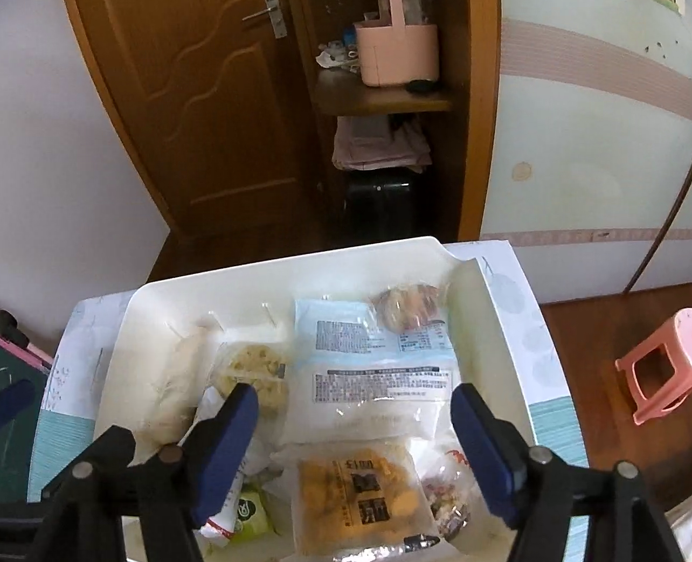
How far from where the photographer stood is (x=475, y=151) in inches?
22.96

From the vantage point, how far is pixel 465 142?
0.579m

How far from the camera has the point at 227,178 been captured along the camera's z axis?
53.04 inches

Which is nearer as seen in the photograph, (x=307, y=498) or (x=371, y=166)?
(x=307, y=498)

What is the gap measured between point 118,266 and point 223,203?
568mm

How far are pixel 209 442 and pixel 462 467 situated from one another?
19.0cm

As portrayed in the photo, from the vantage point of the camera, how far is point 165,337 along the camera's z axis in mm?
307

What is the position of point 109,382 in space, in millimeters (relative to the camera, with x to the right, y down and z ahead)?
(-200, 82, 215)

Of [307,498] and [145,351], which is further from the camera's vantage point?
[145,351]

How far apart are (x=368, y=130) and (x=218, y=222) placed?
35.51 inches

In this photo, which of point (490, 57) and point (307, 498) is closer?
point (307, 498)

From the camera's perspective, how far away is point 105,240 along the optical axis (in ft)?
3.462

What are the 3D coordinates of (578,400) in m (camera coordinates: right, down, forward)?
(0.728, 0.365, 0.796)

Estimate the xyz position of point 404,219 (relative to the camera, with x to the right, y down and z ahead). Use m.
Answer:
(0.182, -0.193, 1.010)

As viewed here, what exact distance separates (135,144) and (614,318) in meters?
2.092

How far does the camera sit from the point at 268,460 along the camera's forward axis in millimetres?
222

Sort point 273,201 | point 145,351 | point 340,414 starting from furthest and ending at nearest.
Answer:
point 273,201 > point 145,351 > point 340,414

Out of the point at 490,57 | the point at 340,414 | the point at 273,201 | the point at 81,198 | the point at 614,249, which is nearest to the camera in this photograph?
the point at 340,414

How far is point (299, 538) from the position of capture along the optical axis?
0.140 metres

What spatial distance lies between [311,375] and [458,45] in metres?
0.598

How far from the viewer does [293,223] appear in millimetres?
1446

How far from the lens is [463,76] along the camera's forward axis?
1.618 feet

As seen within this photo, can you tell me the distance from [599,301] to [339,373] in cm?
123.7
